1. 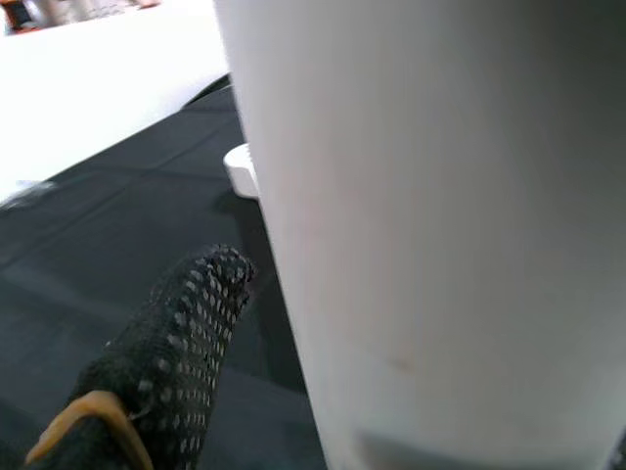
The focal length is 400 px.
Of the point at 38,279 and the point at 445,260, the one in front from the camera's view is the point at 445,260.
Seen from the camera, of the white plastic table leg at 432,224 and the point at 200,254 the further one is the point at 200,254.
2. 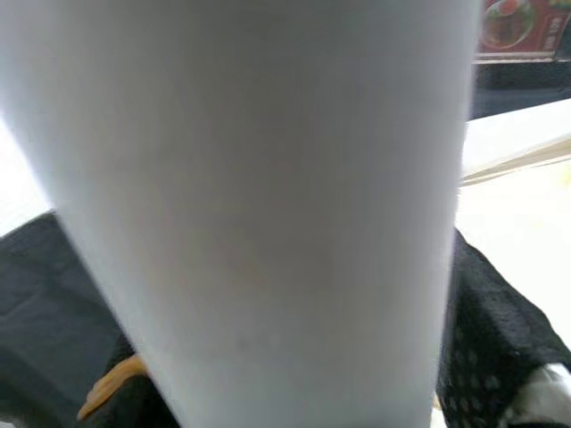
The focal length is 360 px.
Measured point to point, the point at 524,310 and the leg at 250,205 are 5.1cm apart.
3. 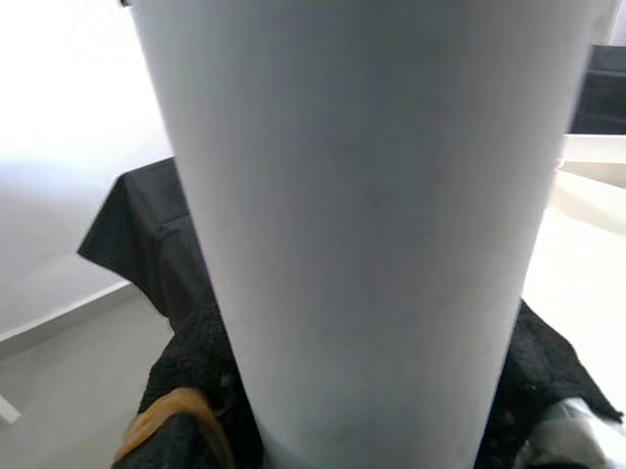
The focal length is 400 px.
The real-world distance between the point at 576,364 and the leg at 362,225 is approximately 4.5cm.
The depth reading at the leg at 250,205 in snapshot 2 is 5.0cm.
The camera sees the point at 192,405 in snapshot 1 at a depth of 6.3cm.
